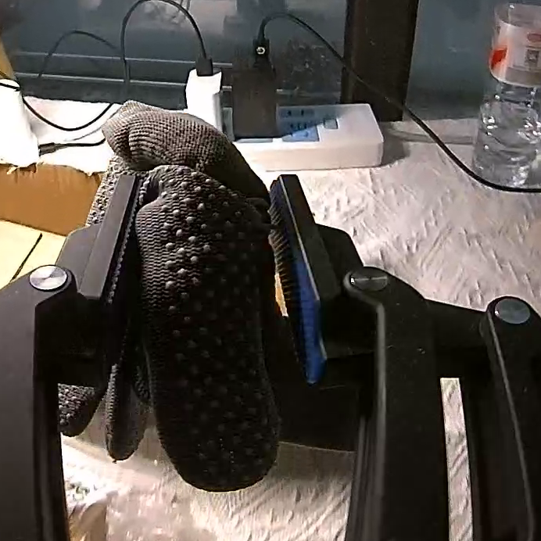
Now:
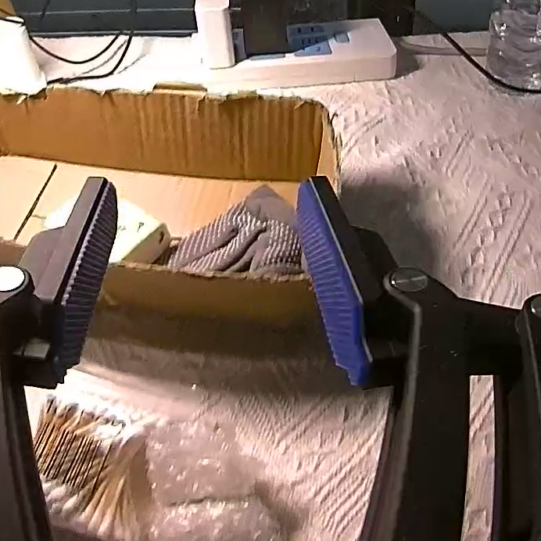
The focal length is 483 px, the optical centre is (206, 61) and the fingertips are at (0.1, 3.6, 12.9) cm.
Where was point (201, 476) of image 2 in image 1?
out of view
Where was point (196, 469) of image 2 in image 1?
[150, 536]
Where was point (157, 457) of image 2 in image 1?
[116, 523]
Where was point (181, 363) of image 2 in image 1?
[146, 437]
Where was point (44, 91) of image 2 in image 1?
[34, 165]
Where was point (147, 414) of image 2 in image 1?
[110, 483]
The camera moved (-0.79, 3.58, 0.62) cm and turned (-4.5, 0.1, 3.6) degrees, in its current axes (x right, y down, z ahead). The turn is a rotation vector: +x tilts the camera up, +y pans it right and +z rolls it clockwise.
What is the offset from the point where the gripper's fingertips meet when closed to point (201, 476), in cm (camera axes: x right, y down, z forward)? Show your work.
Same point in image 1: out of view, so can't triangulate
Estimated depth ≈ 15.2 cm
Right of the camera ≈ -0.2 cm
Down from the camera ≈ 18.1 cm
Offset = (right, down, depth) - fingertips = (-0.2, 18.1, 15.2) - (0.1, 3.6, 12.9) = (-0.3, 14.5, 2.3) cm
Between the fingers? no
